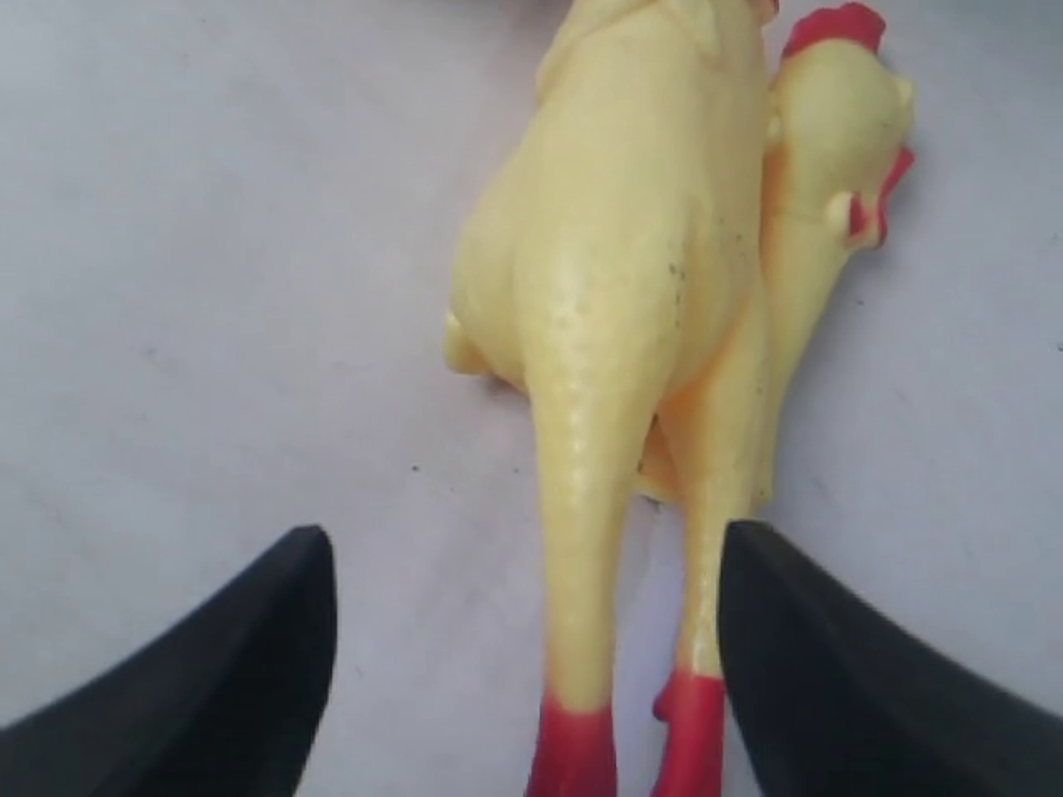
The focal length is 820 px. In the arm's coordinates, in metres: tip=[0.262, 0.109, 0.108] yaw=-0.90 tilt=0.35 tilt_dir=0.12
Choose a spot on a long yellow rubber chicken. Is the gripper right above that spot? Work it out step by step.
Long yellow rubber chicken: pixel (618, 291)
Going straight down, the gripper lands at: (441, 442)
Offset right in the picture ≈ 0.026 m
Offset up in the picture ≈ 0.044 m
Picture right, in the arm's axes = (cos(yaw), sin(yaw)) = (cos(-0.90), sin(-0.90)) = (0.622, -0.783)
Picture up, in the arm's axes = (-sin(yaw), cos(yaw)) = (0.783, 0.622)
Move = offset right * picture right + offset up * picture up = 0.026 * (0.622, -0.783) + 0.044 * (0.783, 0.622) = (0.051, 0.007) m
New position = tip + move = (0.262, 0.109) + (0.051, 0.007) = (0.313, 0.116) m
Distance to move = sqrt(0.051^2 + 0.007^2) = 0.051 m
Lined up (within 0.02 m)? 0.051 >= 0.02, so no
